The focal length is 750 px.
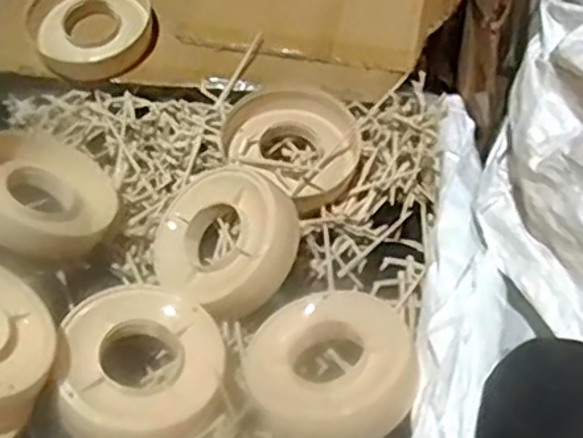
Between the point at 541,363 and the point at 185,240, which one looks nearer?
the point at 541,363

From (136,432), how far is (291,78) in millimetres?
487

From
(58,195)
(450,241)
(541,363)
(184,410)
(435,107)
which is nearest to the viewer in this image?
(541,363)

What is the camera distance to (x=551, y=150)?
667mm

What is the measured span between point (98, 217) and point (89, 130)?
0.460 feet

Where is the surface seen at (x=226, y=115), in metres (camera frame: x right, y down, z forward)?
(-0.081, -0.128, 0.929)

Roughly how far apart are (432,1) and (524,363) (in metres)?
0.529

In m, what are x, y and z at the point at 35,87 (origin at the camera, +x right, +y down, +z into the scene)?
(-0.339, -0.173, 0.980)

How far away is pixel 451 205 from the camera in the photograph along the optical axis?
75.7 cm

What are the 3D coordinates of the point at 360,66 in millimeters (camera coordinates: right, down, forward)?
(86, -190, 943)

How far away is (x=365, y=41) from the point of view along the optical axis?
0.953 m

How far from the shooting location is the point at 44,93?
0.972 m

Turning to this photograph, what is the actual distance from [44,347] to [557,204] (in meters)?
0.459

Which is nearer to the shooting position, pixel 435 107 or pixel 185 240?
pixel 185 240

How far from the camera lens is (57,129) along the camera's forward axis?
0.917 metres

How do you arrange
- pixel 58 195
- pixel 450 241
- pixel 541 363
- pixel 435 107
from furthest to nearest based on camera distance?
pixel 435 107 > pixel 58 195 > pixel 450 241 > pixel 541 363

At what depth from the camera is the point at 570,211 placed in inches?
26.09

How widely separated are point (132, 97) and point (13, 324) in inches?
15.96

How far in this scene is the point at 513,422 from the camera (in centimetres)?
51.5

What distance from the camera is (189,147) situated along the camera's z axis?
0.910 m

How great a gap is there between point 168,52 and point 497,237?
0.489 m

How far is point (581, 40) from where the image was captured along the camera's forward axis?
663 millimetres

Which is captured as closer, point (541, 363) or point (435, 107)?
point (541, 363)
